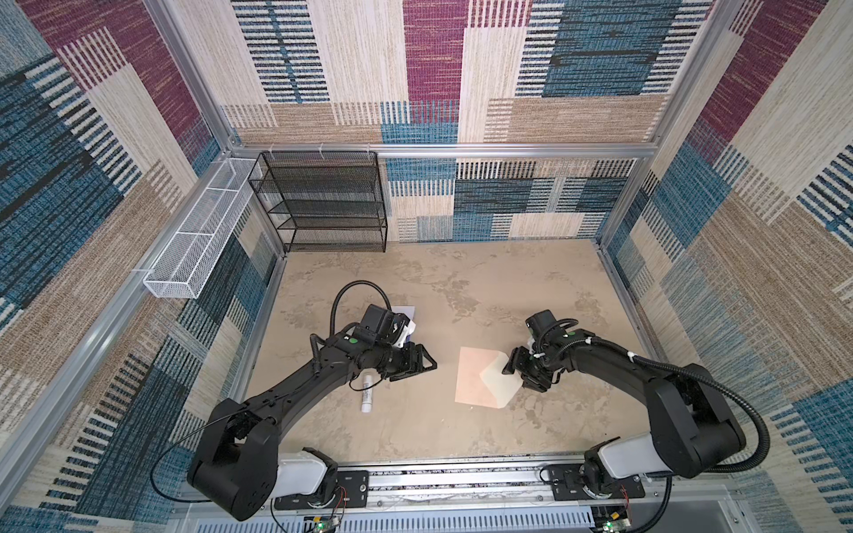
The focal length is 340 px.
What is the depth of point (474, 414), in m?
0.857
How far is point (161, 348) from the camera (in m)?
0.718
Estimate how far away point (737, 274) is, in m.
0.723
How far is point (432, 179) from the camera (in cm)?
106.9
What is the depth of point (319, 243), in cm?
124.1
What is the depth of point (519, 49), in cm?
77.4
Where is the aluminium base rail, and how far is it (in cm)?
(546, 494), 74.7 cm
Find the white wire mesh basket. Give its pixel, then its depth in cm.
(183, 268), 71.6 cm
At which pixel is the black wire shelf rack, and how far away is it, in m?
(317, 200), 1.117 m
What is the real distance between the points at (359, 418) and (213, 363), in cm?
41.0
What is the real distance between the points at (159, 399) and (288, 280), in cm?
50.0
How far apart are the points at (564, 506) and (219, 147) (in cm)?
122.8
